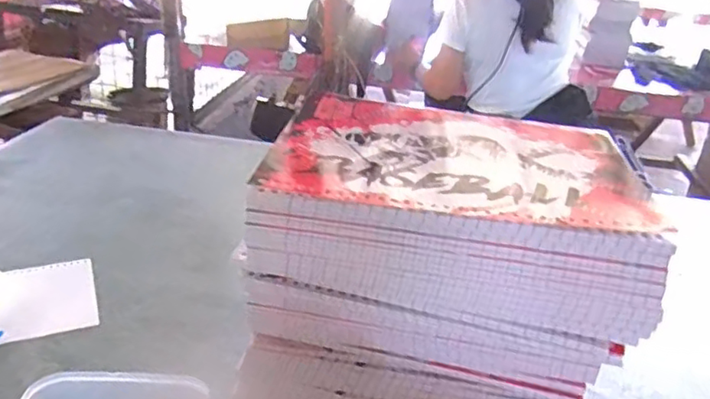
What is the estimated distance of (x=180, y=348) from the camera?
2.293 feet

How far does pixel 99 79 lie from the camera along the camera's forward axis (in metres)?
2.442

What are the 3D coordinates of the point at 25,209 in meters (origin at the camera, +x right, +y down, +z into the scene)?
(-0.516, 0.016, 0.953)

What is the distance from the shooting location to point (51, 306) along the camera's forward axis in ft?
2.383

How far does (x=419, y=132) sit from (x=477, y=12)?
1.362 metres

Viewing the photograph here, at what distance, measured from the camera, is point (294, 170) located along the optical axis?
30.7 centimetres

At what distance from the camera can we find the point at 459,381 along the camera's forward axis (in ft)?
1.148

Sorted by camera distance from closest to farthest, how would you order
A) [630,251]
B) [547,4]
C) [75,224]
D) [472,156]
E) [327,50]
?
[630,251], [472,156], [75,224], [547,4], [327,50]

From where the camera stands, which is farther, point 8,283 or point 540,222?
point 8,283

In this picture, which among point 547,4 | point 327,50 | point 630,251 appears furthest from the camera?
point 327,50

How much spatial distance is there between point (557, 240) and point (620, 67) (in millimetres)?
2292

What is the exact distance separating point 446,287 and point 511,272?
0.103 ft

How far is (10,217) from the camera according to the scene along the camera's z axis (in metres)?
0.929

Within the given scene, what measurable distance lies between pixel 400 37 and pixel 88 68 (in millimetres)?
1241

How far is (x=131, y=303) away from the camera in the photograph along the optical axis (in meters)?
0.757

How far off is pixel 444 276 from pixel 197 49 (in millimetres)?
2177

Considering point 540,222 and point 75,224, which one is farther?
point 75,224

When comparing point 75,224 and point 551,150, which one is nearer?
point 551,150

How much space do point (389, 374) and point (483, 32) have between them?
1427mm

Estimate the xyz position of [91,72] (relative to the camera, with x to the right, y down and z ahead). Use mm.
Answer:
(-1054, -506, 2433)

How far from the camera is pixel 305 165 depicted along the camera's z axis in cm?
31.4

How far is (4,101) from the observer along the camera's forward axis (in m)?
1.961

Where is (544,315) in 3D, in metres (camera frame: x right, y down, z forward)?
(0.091, 0.055, 0.291)
